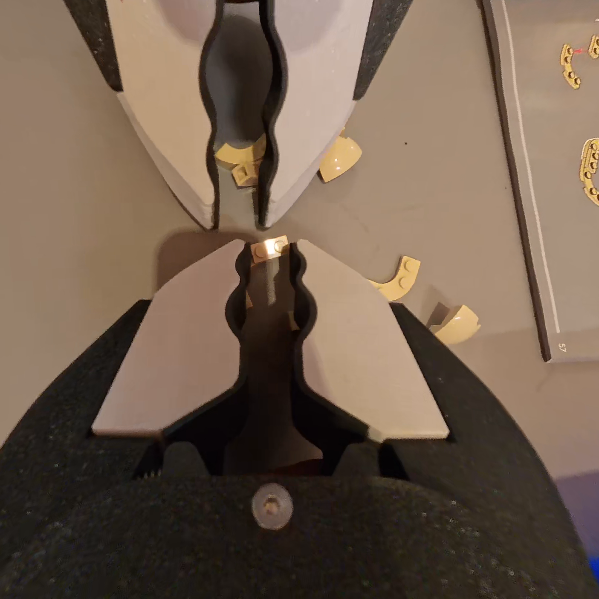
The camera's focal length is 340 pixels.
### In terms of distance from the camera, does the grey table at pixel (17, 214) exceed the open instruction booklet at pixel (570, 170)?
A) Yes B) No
B

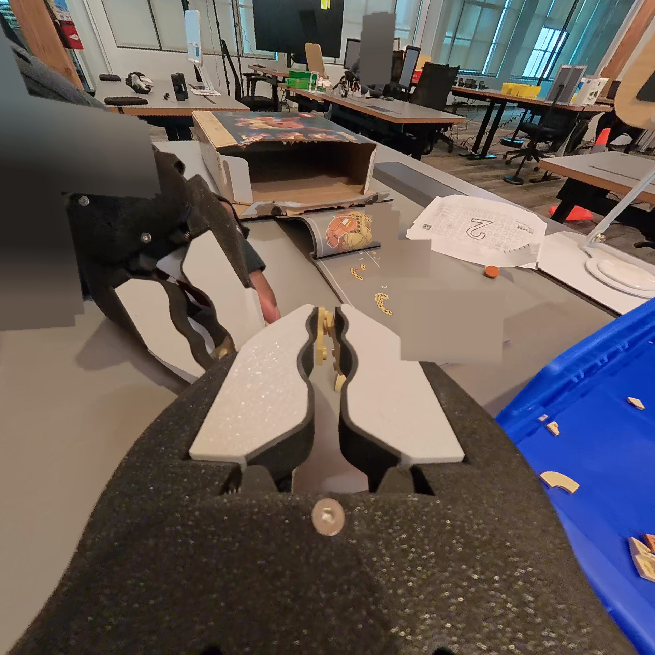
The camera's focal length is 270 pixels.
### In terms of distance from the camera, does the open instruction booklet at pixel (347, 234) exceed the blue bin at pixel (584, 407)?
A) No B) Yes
B

